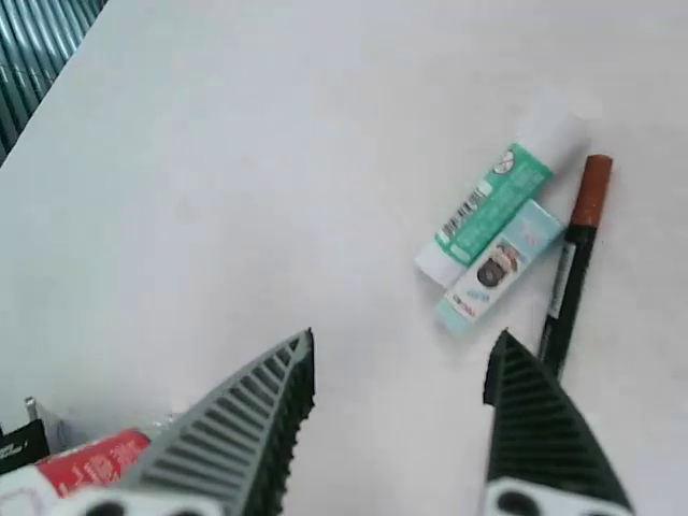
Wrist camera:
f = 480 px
What is the depth value of point (557, 428)? A rough figure will do. The camera is 4 inches from point (557, 428).
What is the depth value of the brown-capped pen seen at (570, 268)? A rough figure will do. The camera is 8 inches from the brown-capped pen seen at (570, 268).
What is the depth value of the bench seen at (215, 161)? A rough figure will do. The camera is 13 inches from the bench seen at (215, 161).
What is the depth value of point (275, 229)? A rough figure will do. The camera is 11 inches from point (275, 229).
What is the depth value of the green-and-white glue stick seen at (489, 211)? A rough figure will do. The camera is 9 inches from the green-and-white glue stick seen at (489, 211).
What is the depth value of point (364, 369)? A rough figure will do. The camera is 10 inches from point (364, 369).
Give me the range from the camera to point (398, 443). A rough figure will do. 10 inches from the camera.
Pick the farther one: point (245, 317) or point (616, 153). Point (245, 317) is more distant.
